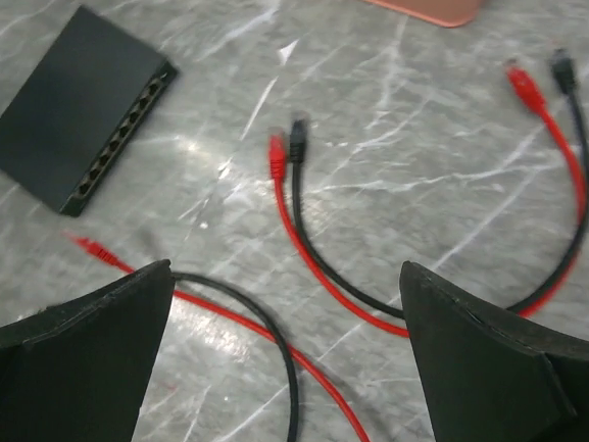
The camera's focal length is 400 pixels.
To tap the red plug at pixel (526, 87) on the edge nearest to the gripper, which edge should the gripper aim for, right or left as seen by the camera?
Left.

Which side of the frame should the arm head for if it wants to avoid the black plug at pixel (561, 63): right or left?
Left.

